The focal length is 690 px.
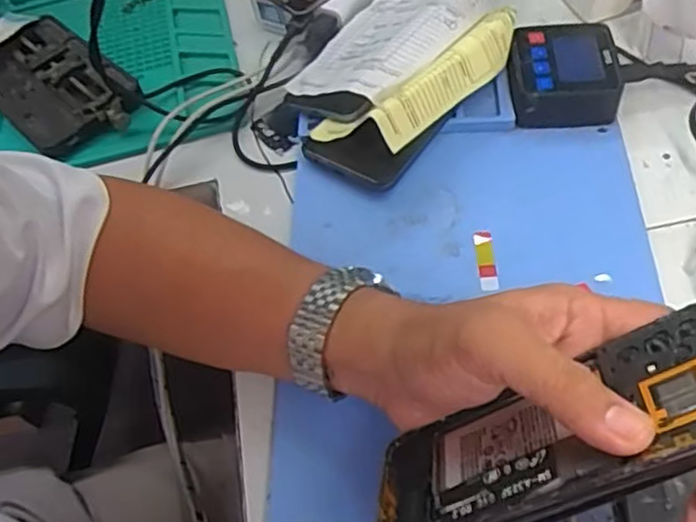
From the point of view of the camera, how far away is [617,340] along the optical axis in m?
0.294

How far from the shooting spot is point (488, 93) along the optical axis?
1.570 feet

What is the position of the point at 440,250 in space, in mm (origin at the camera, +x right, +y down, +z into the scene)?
(57, -7, 431)

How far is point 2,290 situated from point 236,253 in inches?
4.73

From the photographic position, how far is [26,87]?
0.559 metres

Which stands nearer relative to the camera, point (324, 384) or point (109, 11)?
point (324, 384)

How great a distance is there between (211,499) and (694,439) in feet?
1.399

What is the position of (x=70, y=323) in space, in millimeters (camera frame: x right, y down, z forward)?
(-164, 37, 413)

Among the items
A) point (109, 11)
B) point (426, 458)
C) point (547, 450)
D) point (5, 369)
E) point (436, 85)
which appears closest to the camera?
point (547, 450)

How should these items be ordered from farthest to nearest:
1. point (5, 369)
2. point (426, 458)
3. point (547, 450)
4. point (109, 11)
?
point (109, 11)
point (5, 369)
point (426, 458)
point (547, 450)

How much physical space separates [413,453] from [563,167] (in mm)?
231

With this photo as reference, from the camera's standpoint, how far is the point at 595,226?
0.434 m

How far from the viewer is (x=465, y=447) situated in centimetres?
30.5

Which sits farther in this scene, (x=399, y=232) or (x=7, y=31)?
(x=7, y=31)

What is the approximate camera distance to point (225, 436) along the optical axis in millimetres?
623

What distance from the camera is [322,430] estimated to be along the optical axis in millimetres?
379

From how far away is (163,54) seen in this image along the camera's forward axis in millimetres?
576

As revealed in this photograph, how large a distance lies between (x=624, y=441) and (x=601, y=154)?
26.6 centimetres

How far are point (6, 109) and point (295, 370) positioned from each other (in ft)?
1.185

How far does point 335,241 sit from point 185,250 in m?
0.102

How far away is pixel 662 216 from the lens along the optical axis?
434mm

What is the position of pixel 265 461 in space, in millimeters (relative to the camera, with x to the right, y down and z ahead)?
(-45, 110, 382)

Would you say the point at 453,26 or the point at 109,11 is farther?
the point at 109,11
